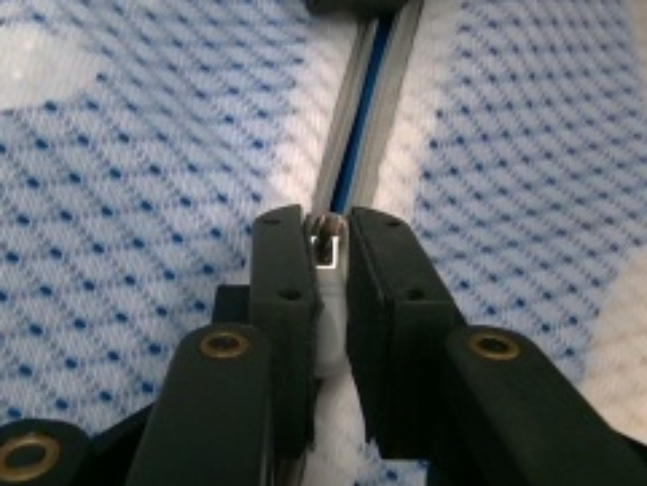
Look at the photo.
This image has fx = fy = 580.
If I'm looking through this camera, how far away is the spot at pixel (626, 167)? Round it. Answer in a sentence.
The spot at pixel (626, 167) sits about 0.15 meters away.
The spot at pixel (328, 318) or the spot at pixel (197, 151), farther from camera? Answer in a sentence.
The spot at pixel (197, 151) is farther.
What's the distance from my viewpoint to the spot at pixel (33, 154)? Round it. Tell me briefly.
Somewhere near 0.11 meters.
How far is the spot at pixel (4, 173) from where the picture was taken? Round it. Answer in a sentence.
That's 0.11 meters.
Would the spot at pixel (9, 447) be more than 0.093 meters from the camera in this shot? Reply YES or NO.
NO
